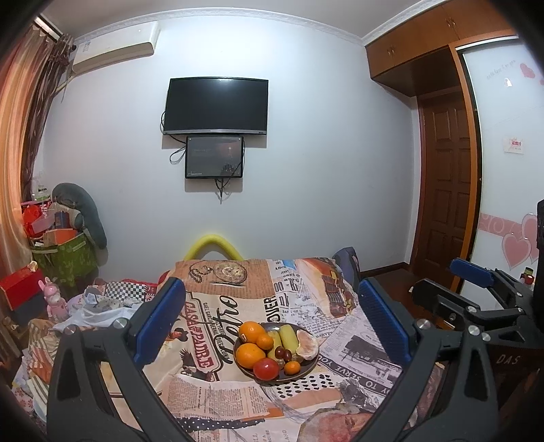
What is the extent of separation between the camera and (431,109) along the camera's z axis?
1495mm

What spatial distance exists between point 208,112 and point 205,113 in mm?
24

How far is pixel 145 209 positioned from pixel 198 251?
503mm

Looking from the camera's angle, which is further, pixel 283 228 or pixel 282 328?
pixel 283 228

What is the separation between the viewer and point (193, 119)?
48.24 inches

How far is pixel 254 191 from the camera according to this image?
1.50 metres

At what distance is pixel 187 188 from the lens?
1373mm

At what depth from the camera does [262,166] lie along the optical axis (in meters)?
1.48

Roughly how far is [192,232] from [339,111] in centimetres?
154.1

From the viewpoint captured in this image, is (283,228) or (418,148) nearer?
(283,228)

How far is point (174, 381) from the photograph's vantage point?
28.3 centimetres

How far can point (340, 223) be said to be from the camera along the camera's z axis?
174.5 cm

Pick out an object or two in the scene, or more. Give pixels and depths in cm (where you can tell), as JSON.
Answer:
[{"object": "dark round plate", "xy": [306, 365], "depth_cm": 36.4}, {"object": "newspaper-print cloth", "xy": [211, 326], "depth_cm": 49.7}, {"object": "wooden door", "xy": [445, 190], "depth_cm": 152.6}, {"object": "green bin", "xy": [63, 260]}, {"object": "peeled citrus", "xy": [307, 345], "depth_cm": 39.8}, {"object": "red tomato", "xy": [266, 369], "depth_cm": 31.5}]

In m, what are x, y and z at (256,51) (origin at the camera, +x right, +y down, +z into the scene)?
(-0.132, -1.352, 1.279)

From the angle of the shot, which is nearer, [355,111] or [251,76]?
[251,76]

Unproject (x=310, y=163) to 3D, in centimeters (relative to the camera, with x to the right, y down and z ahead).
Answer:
(29.6, -44.0, 157.3)

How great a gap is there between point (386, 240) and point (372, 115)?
4.155 feet

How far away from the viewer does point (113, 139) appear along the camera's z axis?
114.0 cm
